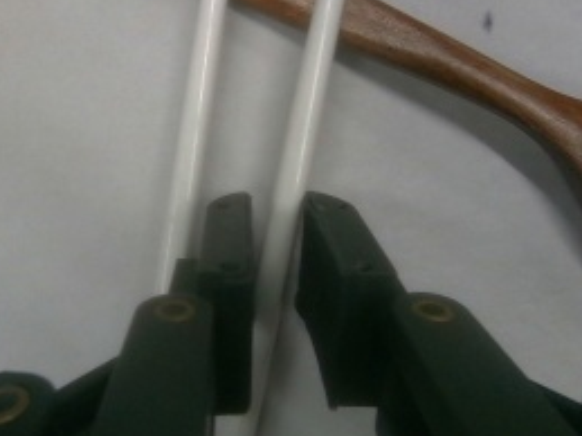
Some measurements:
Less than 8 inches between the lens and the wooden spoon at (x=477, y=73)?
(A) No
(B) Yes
(B) Yes
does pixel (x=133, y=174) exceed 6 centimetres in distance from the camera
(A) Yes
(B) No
(A) Yes
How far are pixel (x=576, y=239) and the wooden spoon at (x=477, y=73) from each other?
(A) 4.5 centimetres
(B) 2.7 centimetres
(A) 4.5 centimetres
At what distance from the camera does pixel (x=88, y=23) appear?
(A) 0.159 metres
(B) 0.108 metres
(B) 0.108 metres
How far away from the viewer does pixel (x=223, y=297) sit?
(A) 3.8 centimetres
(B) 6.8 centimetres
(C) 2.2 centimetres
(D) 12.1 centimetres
(B) 6.8 centimetres
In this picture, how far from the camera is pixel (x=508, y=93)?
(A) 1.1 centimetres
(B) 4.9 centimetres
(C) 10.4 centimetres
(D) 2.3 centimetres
(C) 10.4 centimetres
